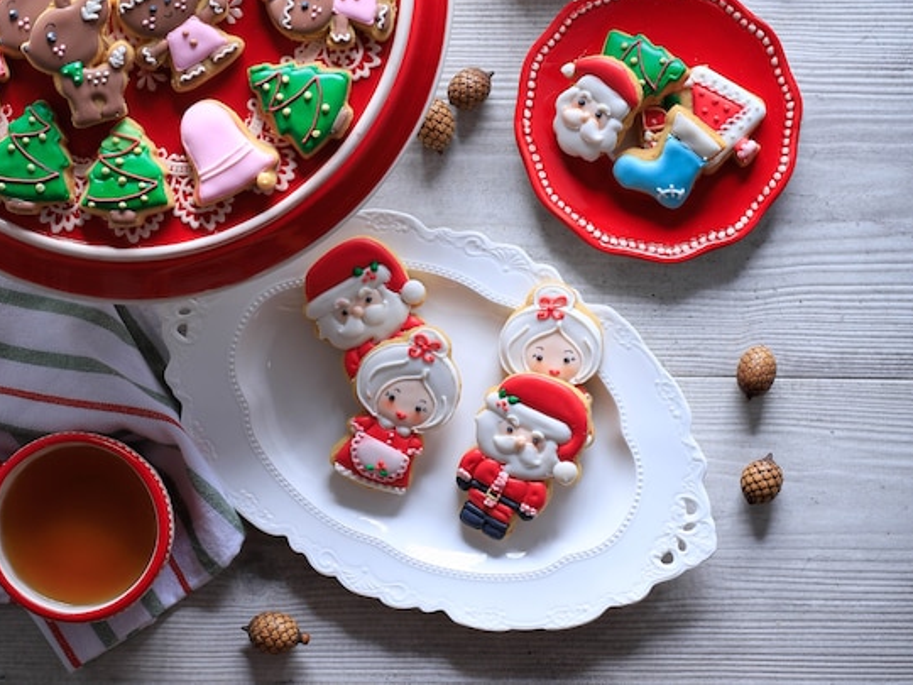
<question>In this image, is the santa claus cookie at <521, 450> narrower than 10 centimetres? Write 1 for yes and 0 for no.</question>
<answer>1</answer>
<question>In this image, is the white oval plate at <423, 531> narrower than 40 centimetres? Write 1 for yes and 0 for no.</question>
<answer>1</answer>
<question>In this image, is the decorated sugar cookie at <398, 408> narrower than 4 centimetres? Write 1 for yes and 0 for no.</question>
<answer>0</answer>
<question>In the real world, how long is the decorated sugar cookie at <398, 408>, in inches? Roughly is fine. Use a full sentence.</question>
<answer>The longest measurement of the decorated sugar cookie at <398, 408> is around 4 inches.</answer>
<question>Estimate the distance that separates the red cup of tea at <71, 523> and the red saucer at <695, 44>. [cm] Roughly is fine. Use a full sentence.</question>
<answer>The vector from the red cup of tea at <71, 523> to the red saucer at <695, 44> has a length of 43 centimetres.</answer>
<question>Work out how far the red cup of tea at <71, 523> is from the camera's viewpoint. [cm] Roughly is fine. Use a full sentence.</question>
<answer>The camera sees the red cup of tea at <71, 523> at a depth of 98 centimetres.</answer>
